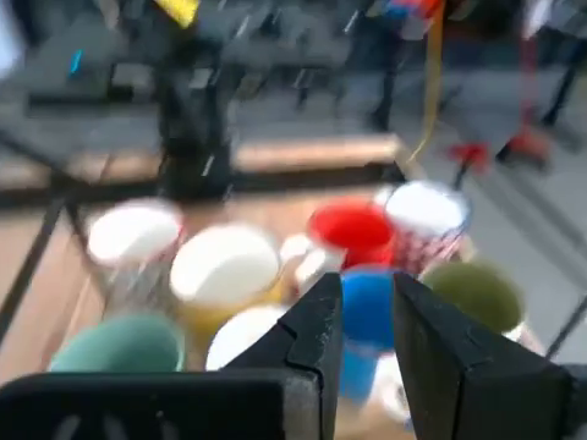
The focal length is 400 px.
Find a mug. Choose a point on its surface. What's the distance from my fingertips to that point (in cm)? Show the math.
Where the fingertips would meet: pixel (371, 289), depth ≈ 10.9 cm
Mug: pixel (133, 344), depth ≈ 31.2 cm
Forward = object depth - fingertip depth = 31.2 - 10.9 = 20.3 cm
Right of the fingertips ≈ -16.7 cm
Down from the fingertips ≈ 7.8 cm
Straight-line distance = √(forward² + right² + down²) = √(20.3² + (-16.7)² + 7.8²) = 27.4 cm
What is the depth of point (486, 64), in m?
3.279
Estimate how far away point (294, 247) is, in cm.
39.2
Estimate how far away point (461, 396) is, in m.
0.064
